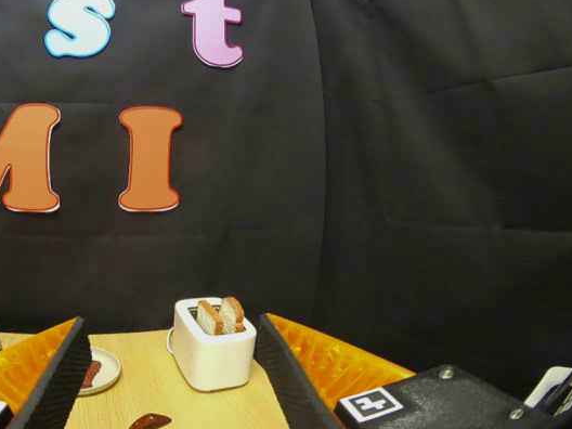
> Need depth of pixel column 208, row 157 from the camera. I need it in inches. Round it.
36
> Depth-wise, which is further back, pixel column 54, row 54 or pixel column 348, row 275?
pixel column 348, row 275
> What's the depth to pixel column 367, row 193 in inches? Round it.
39
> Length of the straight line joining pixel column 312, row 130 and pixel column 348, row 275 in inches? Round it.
20
